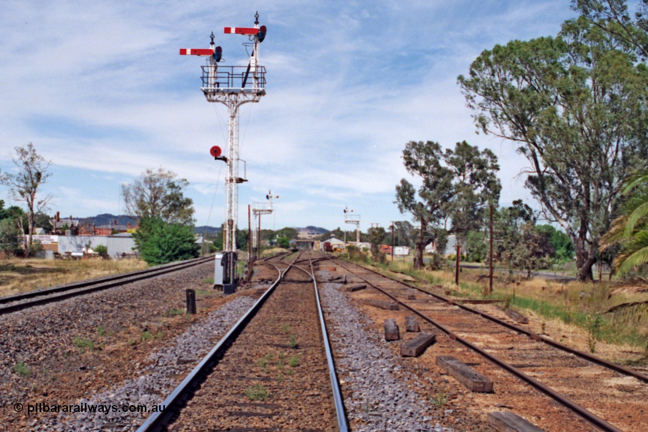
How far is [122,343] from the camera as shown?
10.2 m

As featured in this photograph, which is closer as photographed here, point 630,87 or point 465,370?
point 465,370

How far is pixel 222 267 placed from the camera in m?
20.0

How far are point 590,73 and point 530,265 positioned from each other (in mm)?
12815

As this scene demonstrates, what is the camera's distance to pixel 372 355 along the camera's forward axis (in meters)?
8.79

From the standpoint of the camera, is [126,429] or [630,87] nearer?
[126,429]

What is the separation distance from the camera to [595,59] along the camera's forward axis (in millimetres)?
29427

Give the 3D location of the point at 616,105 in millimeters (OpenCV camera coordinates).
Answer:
(15698, -5916, 27514)

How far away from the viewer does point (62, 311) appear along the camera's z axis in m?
12.2

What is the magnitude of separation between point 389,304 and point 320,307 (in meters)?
2.13

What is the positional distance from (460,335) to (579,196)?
2364cm

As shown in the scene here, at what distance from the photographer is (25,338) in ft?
30.8

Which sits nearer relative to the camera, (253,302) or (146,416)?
(146,416)

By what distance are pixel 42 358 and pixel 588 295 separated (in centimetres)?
1884

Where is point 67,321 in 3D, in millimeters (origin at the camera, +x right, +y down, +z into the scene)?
(-5724, 2353, 11397)

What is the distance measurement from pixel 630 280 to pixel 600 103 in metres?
21.0

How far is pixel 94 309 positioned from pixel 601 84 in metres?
27.5

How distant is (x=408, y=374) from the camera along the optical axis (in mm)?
7576

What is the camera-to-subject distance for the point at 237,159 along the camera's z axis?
20.8m

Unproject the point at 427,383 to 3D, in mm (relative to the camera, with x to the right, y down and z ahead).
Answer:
(1447, 2342, 7143)

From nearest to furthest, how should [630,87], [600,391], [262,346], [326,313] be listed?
[600,391] < [262,346] < [326,313] < [630,87]

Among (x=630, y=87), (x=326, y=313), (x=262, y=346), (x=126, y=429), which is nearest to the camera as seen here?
(x=126, y=429)

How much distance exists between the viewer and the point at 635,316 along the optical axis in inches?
351
